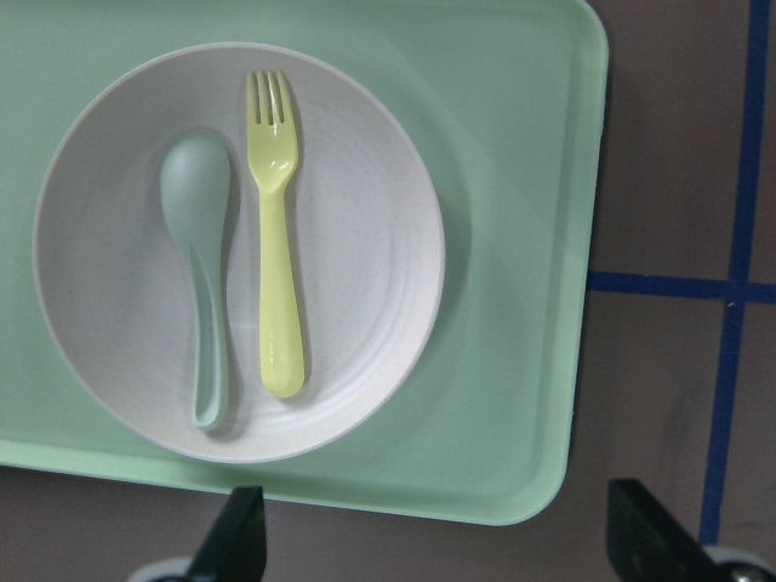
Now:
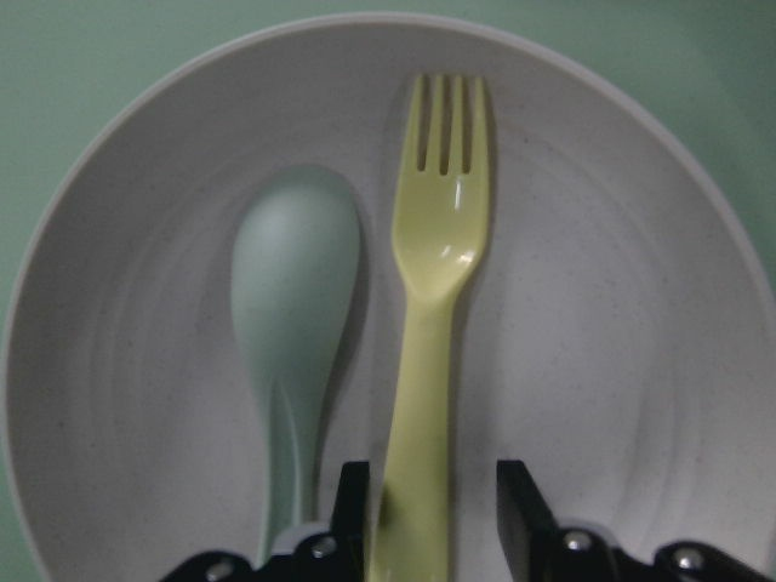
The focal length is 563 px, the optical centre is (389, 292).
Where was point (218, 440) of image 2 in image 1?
[165, 293]
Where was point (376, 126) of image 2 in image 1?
[232, 102]
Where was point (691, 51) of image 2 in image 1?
[393, 49]
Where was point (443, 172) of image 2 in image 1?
[270, 123]
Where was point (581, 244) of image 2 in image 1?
[348, 154]
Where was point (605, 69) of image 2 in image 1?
[352, 62]
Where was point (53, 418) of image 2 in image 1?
[65, 286]
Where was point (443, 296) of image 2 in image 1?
[280, 190]
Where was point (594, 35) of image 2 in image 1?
[344, 44]
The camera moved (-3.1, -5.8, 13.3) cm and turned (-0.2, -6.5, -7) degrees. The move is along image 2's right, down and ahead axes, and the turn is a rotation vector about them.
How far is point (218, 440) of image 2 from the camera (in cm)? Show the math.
Match in image 1: (165, 293)
Lens distortion: small
Without the rotation = (165, 293) rotated by (0.2, 6.5, 7) degrees = (238, 269)
Shift in y = 269 − 440 = -171 px
Pixels from centre = 269 − 292 = -23 px
Depth = (focal length × move down − pixels from centre × move ahead) / shift = (563 × (-5.8) − (-23) × 13.3) / (-171) = (-3265.4 − (-305.9)) / (-171) = -2959.5 / (-171) = 17.3 cm
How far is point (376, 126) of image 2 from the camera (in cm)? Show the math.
Match in image 1: (232, 102)
Lens distortion: small
Without the rotation = (232, 102) rotated by (0.2, 6.5, 7) degrees = (322, 91)
Shift in x = 322 − 376 = -54 px
Pixels from centre = 322 − 389 = -67 px
Depth = (focal length × move right − pixels from centre × move ahead) / shift = (563 × (-3.1) − (-67) × 13.3) / (-54) = (-1745.3 − (-891.1)) / (-54) = -854.2 / (-54) = 15.8 cm
